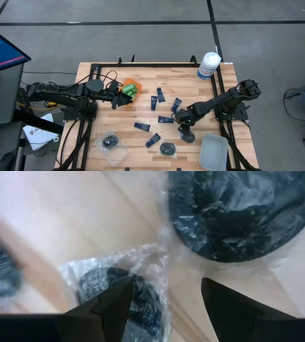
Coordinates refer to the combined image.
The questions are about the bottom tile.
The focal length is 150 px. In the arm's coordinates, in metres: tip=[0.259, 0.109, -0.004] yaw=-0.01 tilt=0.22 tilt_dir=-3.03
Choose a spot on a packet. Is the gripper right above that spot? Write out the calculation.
Packet: at (147, 304)
Going straight down, the gripper lands at: (169, 276)
Offset right in the image ≈ -0.016 m
Offset up in the image ≈ -0.027 m
Image right, in the arm's axes = (cos(yaw), sin(yaw)) = (cos(-0.01), sin(-0.01)) = (1.000, -0.010)
Image up, in the arm's axes = (-sin(yaw), cos(yaw)) = (0.010, 1.000)
Move = offset right × image right + offset up × image up = -0.016 × (1.000, -0.010) + (-0.027) × (0.010, 1.000) = (-0.016, -0.027) m
Goal = tip + move = (0.259, 0.109) + (-0.016, -0.027) = (0.243, 0.082) m
Length of the move = √((-0.016)² + (-0.027)²) = 0.031 m
Lined up (within 0.02 m)? 0.031 ≥ 0.02, so no
